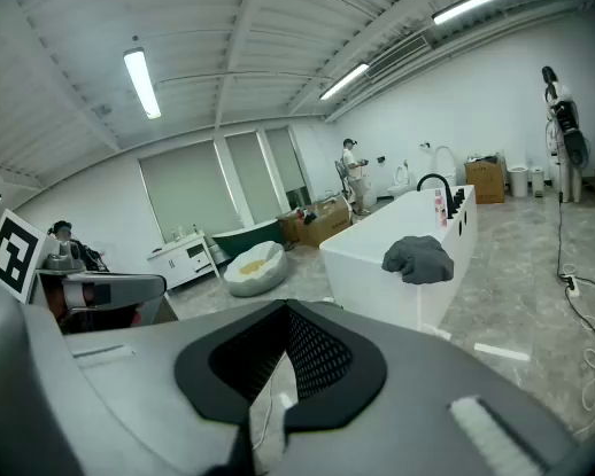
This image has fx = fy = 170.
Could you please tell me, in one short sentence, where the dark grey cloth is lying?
The dark grey cloth is draped over the edge of the white tub-like fixture.
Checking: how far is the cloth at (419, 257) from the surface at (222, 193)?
The actual distance between the cloth at (419, 257) and the surface at (222, 193) is close to 3.35 m.
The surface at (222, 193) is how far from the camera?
The distance between the lens and the surface at (222, 193) is 3.14 m.
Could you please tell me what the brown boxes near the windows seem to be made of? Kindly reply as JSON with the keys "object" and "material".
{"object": "brown boxes", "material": "cardboard"}
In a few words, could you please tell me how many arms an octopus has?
Eight arms.
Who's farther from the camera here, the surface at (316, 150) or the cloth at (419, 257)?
Measured from the camera, the farther of the surface at (316, 150) and the cloth at (419, 257) is the surface at (316, 150).
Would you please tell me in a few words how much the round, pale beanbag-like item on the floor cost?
The photo can't show its price.
